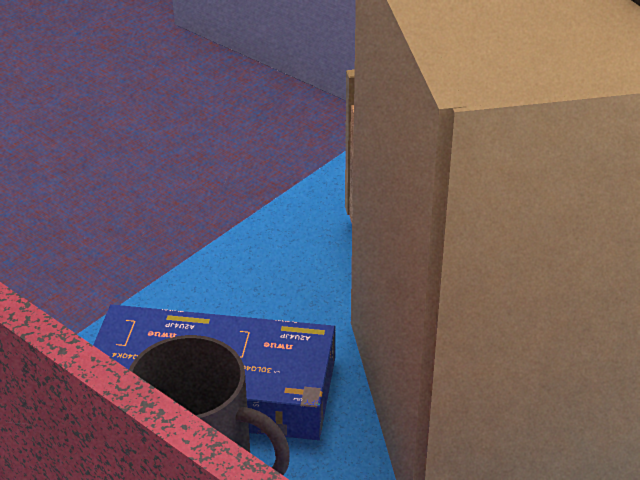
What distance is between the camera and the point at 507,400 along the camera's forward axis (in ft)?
2.395

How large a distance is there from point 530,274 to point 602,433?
166mm

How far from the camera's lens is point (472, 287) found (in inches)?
26.08

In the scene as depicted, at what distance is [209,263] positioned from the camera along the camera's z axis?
1.025 meters

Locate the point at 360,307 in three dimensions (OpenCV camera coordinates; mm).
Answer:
(32, 53, 904)

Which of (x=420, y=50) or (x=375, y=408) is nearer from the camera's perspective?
(x=420, y=50)

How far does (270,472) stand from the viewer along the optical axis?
515 mm

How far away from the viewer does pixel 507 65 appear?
0.619m

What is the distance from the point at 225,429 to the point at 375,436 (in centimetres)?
14.7

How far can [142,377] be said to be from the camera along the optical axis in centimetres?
80.0

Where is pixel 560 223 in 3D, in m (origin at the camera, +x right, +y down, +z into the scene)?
(0.135, -0.009, 0.643)

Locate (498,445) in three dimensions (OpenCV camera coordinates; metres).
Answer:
(0.118, 0.136, 0.757)

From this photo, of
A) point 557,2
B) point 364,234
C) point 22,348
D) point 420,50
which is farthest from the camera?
point 364,234

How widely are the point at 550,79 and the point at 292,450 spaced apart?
375mm

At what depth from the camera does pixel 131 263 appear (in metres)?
1.987

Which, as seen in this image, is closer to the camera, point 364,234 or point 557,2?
point 557,2

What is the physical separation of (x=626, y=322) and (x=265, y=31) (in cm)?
184.0

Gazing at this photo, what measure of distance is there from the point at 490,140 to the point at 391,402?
27.7 centimetres

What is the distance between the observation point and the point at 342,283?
1.003 m

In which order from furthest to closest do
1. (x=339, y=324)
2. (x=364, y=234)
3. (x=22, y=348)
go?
(x=339, y=324) → (x=364, y=234) → (x=22, y=348)

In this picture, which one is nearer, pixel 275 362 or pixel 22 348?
pixel 22 348

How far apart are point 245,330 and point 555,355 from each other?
0.920 feet

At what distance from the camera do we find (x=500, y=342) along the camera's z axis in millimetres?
695
